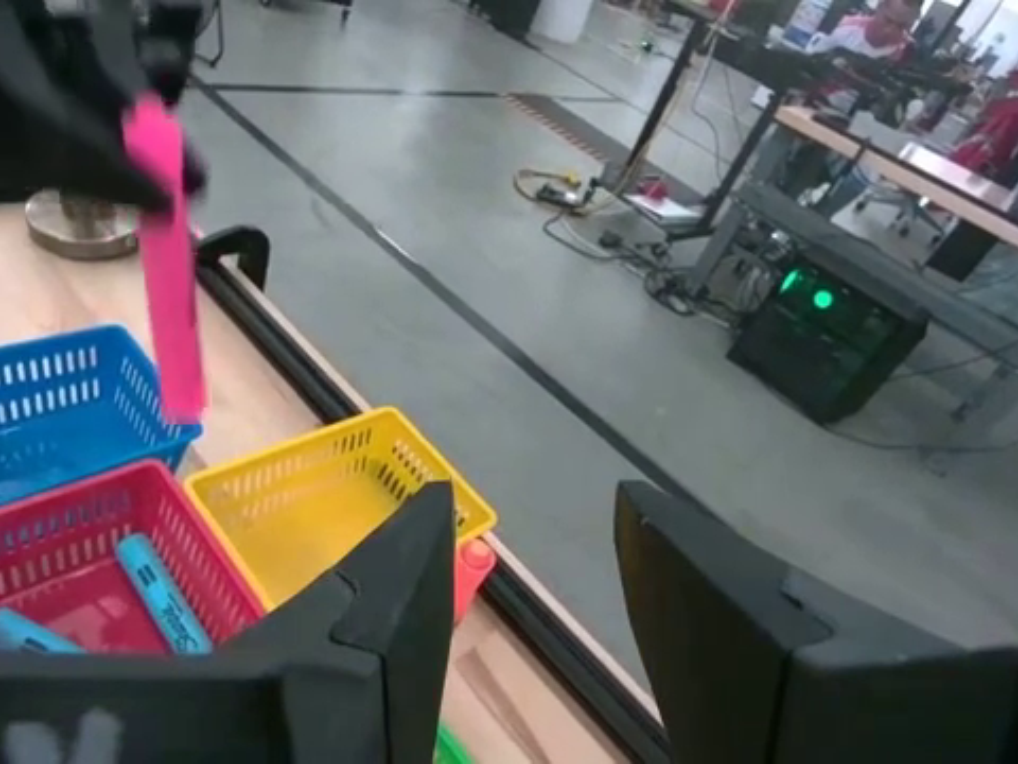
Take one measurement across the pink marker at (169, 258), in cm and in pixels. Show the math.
Actual span ≈ 1.7 cm
Opposite edges: (143, 262), (193, 256)
Span in the image = √((193 − 143)² + (262 − 256)²) = 50 px
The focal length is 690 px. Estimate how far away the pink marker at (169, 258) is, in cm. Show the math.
Distance from the camera = focal length × actual span / span in the image = 690 × 1.7 / 50 = 23.5 cm
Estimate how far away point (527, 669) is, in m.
0.42
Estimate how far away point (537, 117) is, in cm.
439.0
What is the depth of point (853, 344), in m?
2.45
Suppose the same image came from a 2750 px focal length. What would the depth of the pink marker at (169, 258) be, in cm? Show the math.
Distance from the camera = focal length × actual span / span in the image = 2750 × 1.7 / 50 = 93.5 cm
